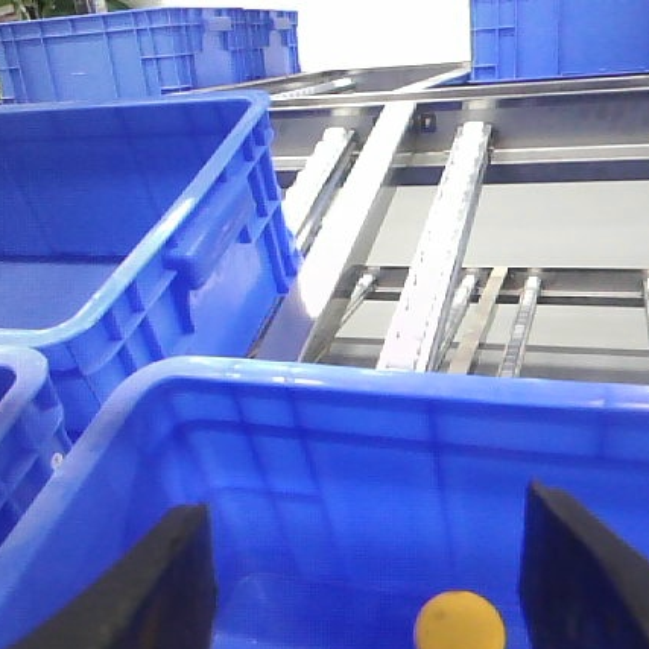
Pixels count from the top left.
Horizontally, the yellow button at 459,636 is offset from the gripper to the right.
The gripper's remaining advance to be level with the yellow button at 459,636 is 0.161 metres.
